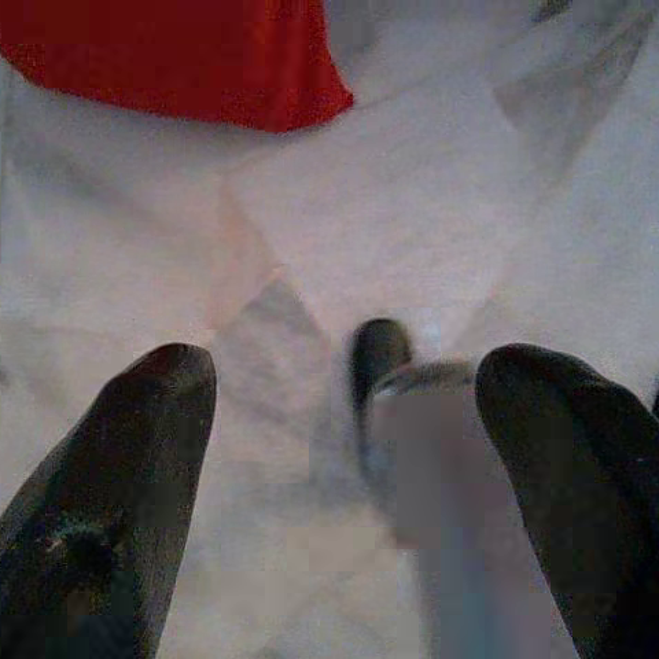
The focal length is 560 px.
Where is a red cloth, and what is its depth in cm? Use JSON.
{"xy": [246, 62], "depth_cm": 48.7}
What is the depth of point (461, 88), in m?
0.604
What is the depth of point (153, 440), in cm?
6.8
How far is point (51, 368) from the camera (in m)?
0.660
